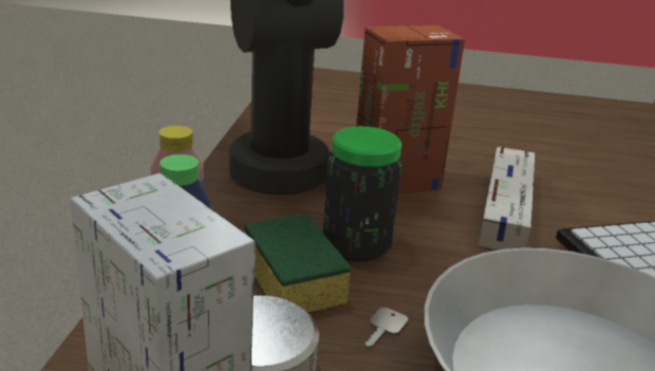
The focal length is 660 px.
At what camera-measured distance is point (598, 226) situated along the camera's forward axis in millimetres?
698

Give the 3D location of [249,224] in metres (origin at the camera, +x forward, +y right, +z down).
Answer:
(0.606, -0.071, 0.036)

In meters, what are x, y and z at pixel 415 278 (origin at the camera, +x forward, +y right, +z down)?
(0.615, 0.081, 0.086)

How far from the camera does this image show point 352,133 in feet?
2.02

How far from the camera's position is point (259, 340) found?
0.47 meters

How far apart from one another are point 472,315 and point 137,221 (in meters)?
0.31

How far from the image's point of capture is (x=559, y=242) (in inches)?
27.22

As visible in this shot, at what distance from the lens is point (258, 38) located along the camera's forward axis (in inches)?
26.20

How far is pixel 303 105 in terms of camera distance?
729 mm

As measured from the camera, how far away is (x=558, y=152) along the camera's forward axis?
35.71 inches

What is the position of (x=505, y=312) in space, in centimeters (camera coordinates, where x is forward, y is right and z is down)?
(57.2, 15.2, 10.8)

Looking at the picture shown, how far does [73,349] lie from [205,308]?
19.5cm

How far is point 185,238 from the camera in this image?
0.37 metres

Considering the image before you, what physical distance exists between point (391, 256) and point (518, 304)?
12.7cm

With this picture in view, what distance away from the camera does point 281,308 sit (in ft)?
1.66
